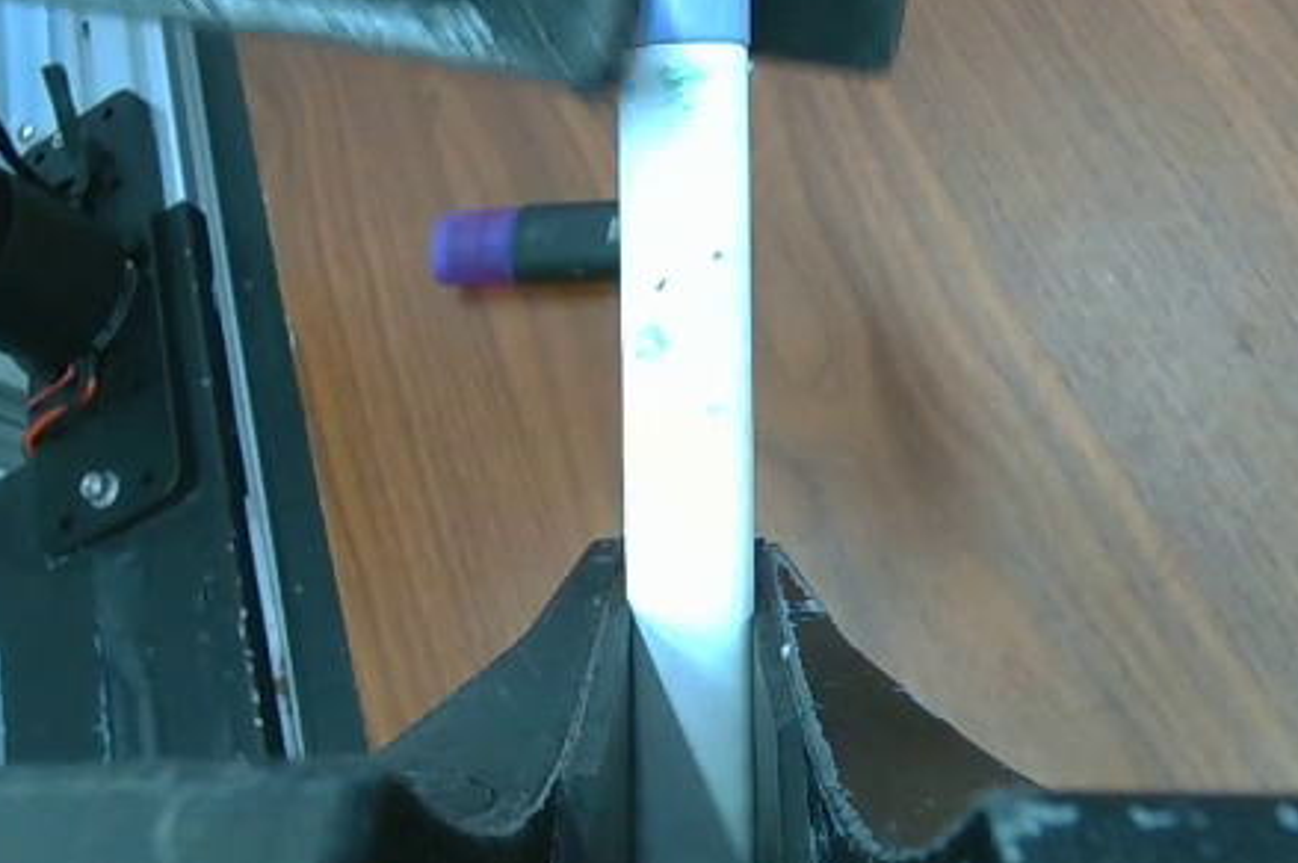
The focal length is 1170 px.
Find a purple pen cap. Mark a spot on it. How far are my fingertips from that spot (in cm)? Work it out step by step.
Where the fingertips would meet: at (695, 569), depth ≈ 14.9 cm
Purple pen cap: at (477, 234), depth ≈ 38.6 cm
Ahead = object depth − fingertip depth = 38.6 − 14.9 = 23.7 cm
Right of the fingertips ≈ -7.5 cm
Down from the fingertips ≈ -8.2 cm
Total distance = √(ahead² + right² + down²) = √(23.7² + (-7.5)² + (-8.2)²) = 26.2 cm
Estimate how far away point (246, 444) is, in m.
0.428
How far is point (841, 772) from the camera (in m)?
0.076
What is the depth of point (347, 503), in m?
0.395
